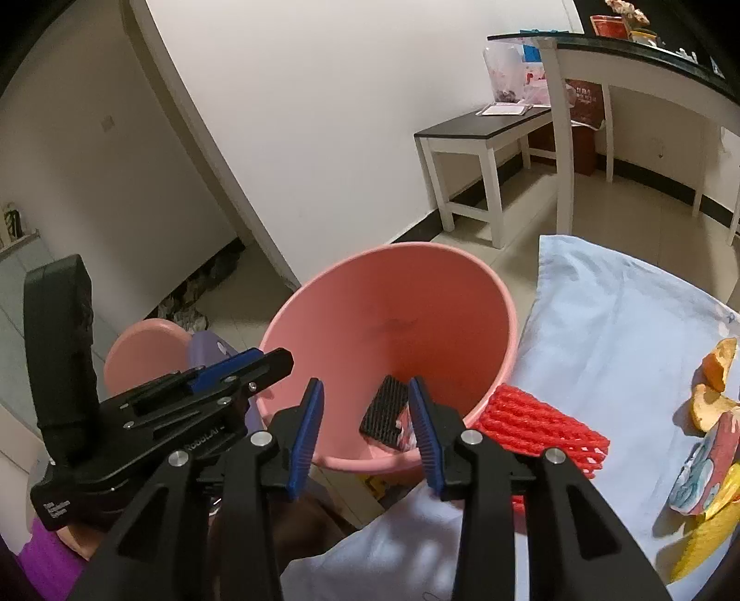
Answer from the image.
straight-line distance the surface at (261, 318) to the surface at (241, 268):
0.631 m
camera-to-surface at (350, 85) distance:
0.672 m
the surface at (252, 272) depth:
1.531 m
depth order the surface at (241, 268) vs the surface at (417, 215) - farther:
The surface at (241, 268)
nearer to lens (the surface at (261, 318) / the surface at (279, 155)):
The surface at (279, 155)
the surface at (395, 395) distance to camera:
0.402 m
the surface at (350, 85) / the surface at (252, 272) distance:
1.156 m
